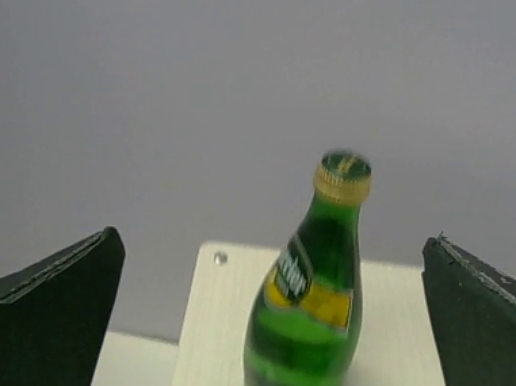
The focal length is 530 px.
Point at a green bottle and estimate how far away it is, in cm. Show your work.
Pixel: (308, 312)
Edge pixels: (267, 274), (361, 298)
Apparent size = √((361 - 267)² + (298 - 274)²) = 97 px
Real size ≈ 5.3 cm
Depth = focal length × real size / apparent size = 530 × 5.3 / 97 = 29.0 cm
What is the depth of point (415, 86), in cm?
52.7
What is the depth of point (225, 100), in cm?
55.9
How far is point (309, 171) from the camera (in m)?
0.597
